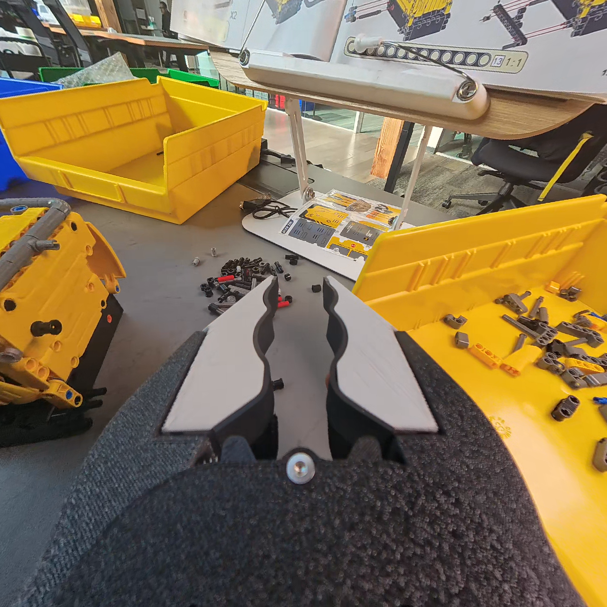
In three-dimensional space, how far apart are the open instruction booklet seen at (427, 26) and pixel (206, 62)?
Answer:
Approximately 6300 mm.
I want the depth gap: how far behind the white stand seen at (361, 85) is pixel (166, 17)?
Answer:
Approximately 4353 mm.
The open instruction booklet seen at (427, 26): more than 80 mm from the lens or not?
Answer:
Yes.
How far back is the office chair seen at (525, 170) relative to pixel (374, 259), as seen by the camera?
Answer:
Approximately 1401 mm.
Is pixel (129, 188) more in the foreground than pixel (184, 339)?
Answer:
No.
Work out how far pixel (206, 62) is from the camera's viewpoint.
Answer:
Approximately 4568 mm.
how far is the office chair seen at (525, 170) from the white stand seen at (361, 85) in real life
Answer:
Approximately 2006 mm.
